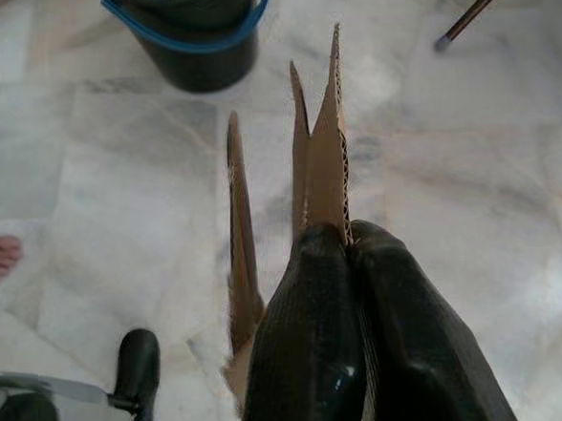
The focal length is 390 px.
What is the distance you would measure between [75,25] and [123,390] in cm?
80.9

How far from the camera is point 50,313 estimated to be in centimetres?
70.0

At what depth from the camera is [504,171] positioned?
77.6 cm

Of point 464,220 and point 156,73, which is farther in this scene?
point 156,73

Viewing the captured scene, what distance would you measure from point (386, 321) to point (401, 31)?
0.942m

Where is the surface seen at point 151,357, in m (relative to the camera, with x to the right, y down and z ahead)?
(-0.216, 0.246, 0.649)

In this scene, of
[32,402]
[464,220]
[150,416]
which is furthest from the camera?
[464,220]

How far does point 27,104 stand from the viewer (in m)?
0.855

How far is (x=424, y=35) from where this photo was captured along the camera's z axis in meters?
0.863

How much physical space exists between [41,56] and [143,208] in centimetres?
46.9

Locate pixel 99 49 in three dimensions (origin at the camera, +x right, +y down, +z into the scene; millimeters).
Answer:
(-414, -369, 884)

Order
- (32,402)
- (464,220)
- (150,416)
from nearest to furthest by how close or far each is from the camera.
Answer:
1. (32,402)
2. (150,416)
3. (464,220)

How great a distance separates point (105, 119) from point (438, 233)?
717mm

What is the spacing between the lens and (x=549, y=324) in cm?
67.4

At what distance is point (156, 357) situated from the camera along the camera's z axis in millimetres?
658

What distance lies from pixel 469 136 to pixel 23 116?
95.7cm

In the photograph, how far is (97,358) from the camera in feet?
2.212

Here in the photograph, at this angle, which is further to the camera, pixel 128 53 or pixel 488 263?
pixel 128 53

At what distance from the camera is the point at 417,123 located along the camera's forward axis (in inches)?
31.55

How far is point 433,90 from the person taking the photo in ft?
2.722

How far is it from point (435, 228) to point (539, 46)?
1.704 ft

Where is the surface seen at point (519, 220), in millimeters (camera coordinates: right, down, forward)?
(453, 19, 734)
